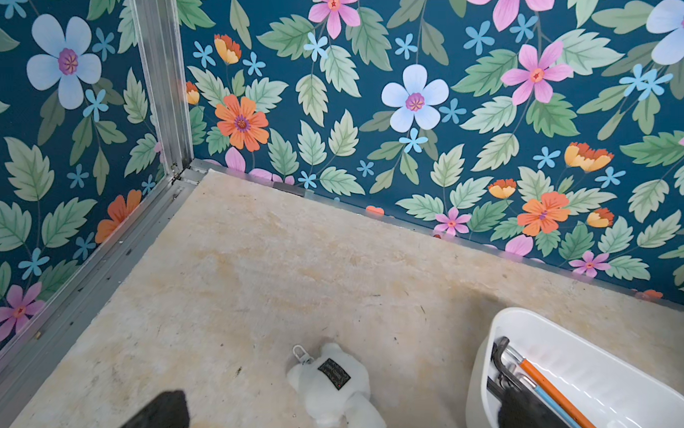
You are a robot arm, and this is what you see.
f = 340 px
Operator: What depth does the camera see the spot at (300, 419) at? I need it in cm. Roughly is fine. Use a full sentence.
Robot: From where the picture was taken, the spot at (300, 419) is about 33 cm away.
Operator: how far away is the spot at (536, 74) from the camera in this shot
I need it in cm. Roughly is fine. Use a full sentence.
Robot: In this image, the depth of the spot at (536, 74) is roughly 41 cm.
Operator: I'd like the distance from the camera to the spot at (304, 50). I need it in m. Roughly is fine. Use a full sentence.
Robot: The spot at (304, 50) is at a depth of 0.45 m.
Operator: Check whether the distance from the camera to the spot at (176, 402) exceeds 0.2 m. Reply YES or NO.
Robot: NO
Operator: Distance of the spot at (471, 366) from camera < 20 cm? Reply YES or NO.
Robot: NO
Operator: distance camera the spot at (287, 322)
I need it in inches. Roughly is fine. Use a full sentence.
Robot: The depth of the spot at (287, 322) is 16 in.
